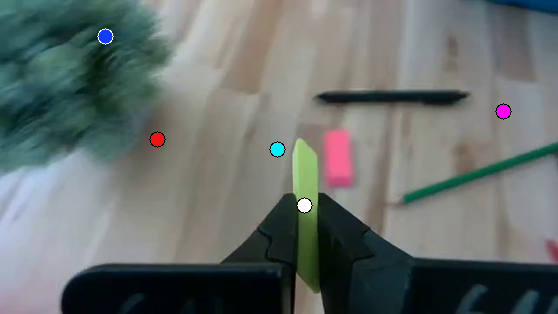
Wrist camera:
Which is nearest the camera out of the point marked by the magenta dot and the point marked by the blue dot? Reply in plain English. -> From the camera's viewpoint, the closer of the point marked by the magenta dot and the point marked by the blue dot is the point marked by the blue dot.
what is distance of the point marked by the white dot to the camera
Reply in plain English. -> The point marked by the white dot has a depth from the camera of 9.4 cm.
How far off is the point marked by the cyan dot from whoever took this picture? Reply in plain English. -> The point marked by the cyan dot has a depth from the camera of 25.8 cm.
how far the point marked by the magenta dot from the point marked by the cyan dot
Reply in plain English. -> The point marked by the cyan dot lies at a distance from the point marked by the magenta dot of about 22.1 cm.
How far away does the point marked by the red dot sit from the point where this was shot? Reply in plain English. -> The point marked by the red dot lies at roughly 26.2 cm from the camera.
